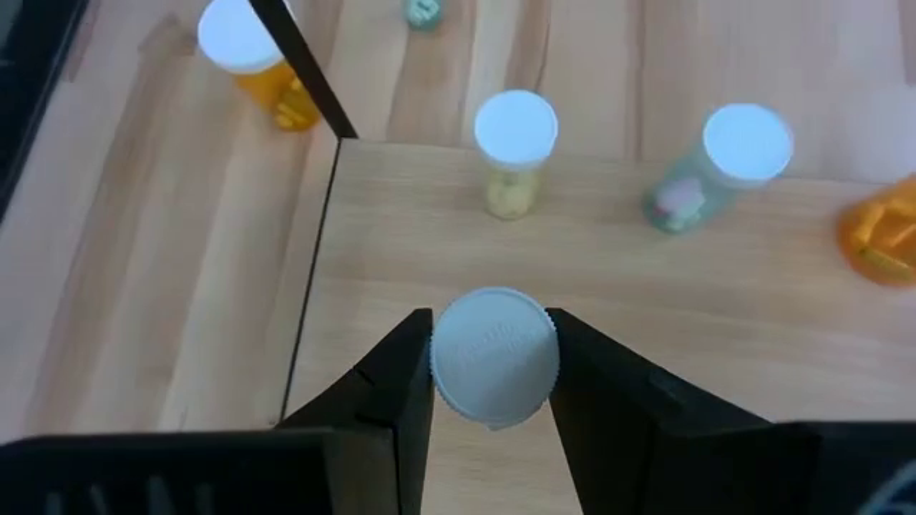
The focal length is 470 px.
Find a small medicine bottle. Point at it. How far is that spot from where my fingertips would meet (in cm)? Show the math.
Where the fingertips would meet: pixel (499, 333), depth ≈ 10.9 cm
Small medicine bottle: pixel (517, 126), depth ≈ 14.6 cm
Forward = object depth - fingertip depth = 14.6 - 10.9 = 3.7 cm
Right of the fingertips ≈ 0.9 cm
Down from the fingertips ≈ -5.8 cm
Distance = sqrt(forward^2 + right^2 + down^2) = sqrt(3.7^2 + 0.9^2 + (-5.8)^2) = 6.9 cm
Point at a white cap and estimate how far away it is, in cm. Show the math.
Pixel: (494, 349)
Edge pixels: (495, 288), (495, 428)
Span in the image = 428 - 288 = 140 px
True span ≈ 2.7 cm
Depth = focal length * true span / span in the image = 470 * 2.7 / 140 = 9.1 cm
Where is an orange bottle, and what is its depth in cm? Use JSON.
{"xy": [876, 228], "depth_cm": 18.0}
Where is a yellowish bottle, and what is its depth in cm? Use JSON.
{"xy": [236, 43], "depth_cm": 21.3}
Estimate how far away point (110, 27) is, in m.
0.303
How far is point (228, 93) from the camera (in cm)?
28.4
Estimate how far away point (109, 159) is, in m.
0.278
